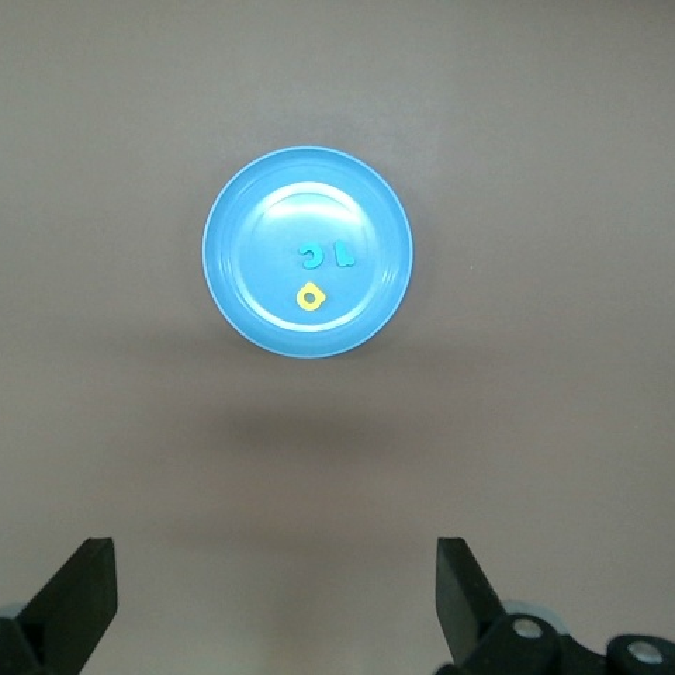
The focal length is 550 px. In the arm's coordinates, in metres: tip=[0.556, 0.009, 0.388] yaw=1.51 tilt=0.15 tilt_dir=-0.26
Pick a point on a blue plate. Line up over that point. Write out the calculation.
Blue plate: pixel (305, 246)
Going straight down, the gripper lands at: (313, 316)
Gap right in the image ≈ -0.006 m
Gap up in the image ≈ 0.069 m
Image right, in the arm's axes = (cos(yaw), sin(yaw)) = (cos(1.51), sin(1.51)) = (0.061, 0.998)
Image up, in the arm's axes = (-sin(yaw), cos(yaw)) = (-0.998, 0.061)
Move = gap right × image right + gap up × image up = -0.006 × (0.061, 0.998) + 0.069 × (-0.998, 0.061) = (-0.069, -0.002) m
New position = tip + move = (0.556, 0.009) + (-0.069, -0.002) = (0.487, 0.007) m
Distance to move = √((-0.069)² + (-0.002)²) = 0.069 m
Lined up to begin with (within 0.02 m)? 0.069 ≥ 0.02, so no
